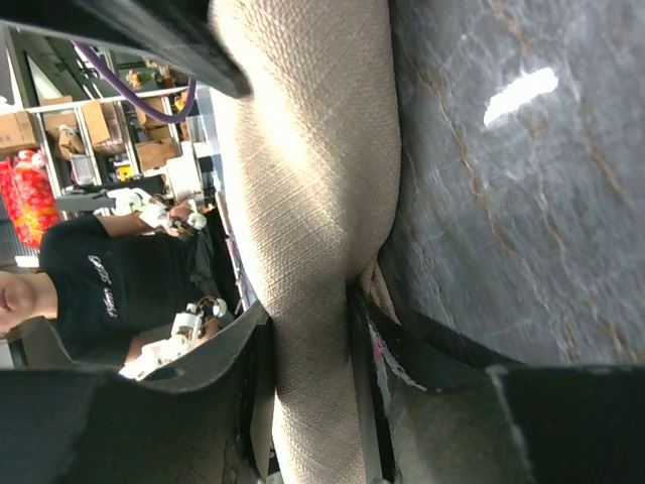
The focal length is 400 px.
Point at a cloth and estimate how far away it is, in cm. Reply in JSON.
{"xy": [309, 145], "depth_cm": 9.9}
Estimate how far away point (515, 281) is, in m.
0.075
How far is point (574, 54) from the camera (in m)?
0.054
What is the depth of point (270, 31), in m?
0.087
